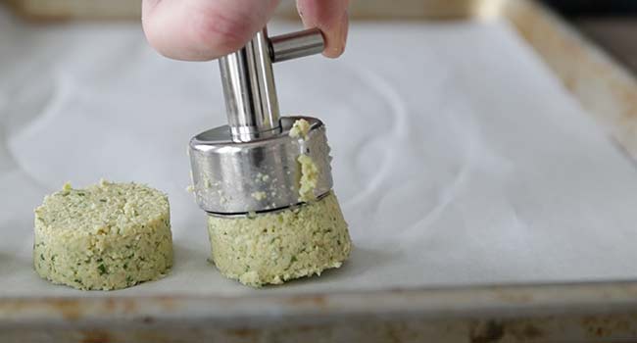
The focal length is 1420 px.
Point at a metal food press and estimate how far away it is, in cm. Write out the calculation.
Location: (258, 134)
Opposite edges: (240, 215), (279, 36)
Apparent span = sqrt((279 - 240)^2 + (215 - 36)^2) = 183 px
Physical span: about 6.8 cm
Depth = focal length * physical span / apparent span = 1420 * 6.8 / 183 = 52.8 cm
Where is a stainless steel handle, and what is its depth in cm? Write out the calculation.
Location: (261, 80)
Opposite edges: (232, 138), (288, 33)
Apparent span = sqrt((288 - 232)^2 + (138 - 33)^2) = 119 px
Physical span: about 4.4 cm
Depth = focal length * physical span / apparent span = 1420 * 4.4 / 119 = 52.5 cm
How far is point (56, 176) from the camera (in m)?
0.697
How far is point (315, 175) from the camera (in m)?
0.528
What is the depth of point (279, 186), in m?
0.524
